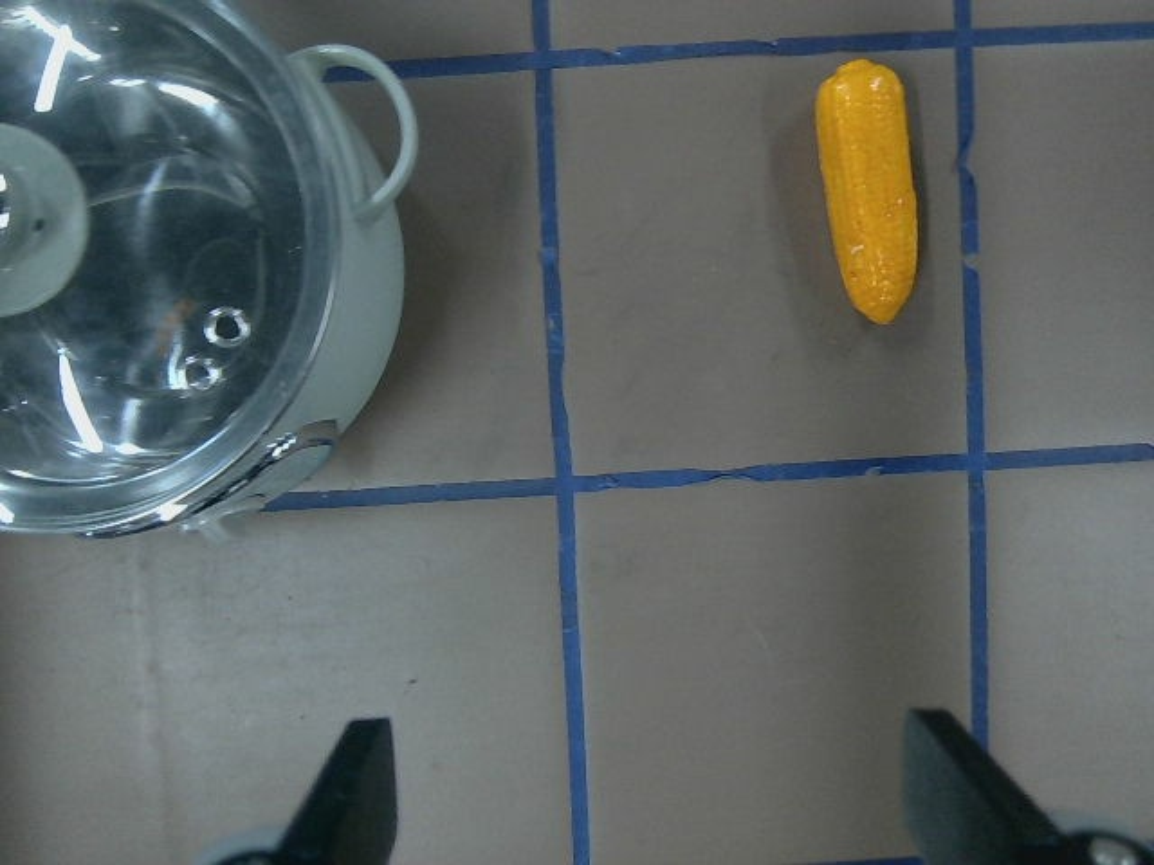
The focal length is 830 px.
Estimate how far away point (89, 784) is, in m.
0.485
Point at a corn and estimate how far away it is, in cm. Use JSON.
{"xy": [862, 134], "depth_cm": 42.8}
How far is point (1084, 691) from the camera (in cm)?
48.5
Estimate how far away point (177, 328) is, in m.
0.386
